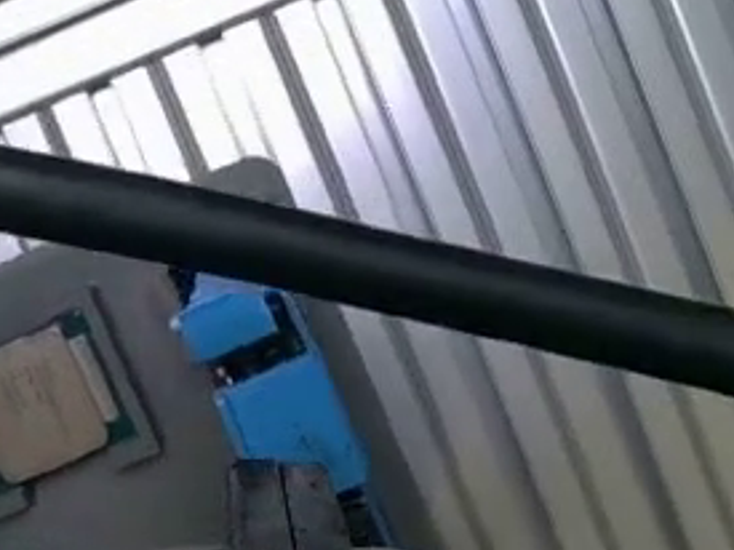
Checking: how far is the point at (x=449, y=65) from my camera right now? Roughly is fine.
35 cm
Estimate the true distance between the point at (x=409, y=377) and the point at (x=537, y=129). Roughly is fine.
9 cm
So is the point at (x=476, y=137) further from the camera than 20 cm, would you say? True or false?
true
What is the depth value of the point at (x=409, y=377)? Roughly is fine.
36 cm
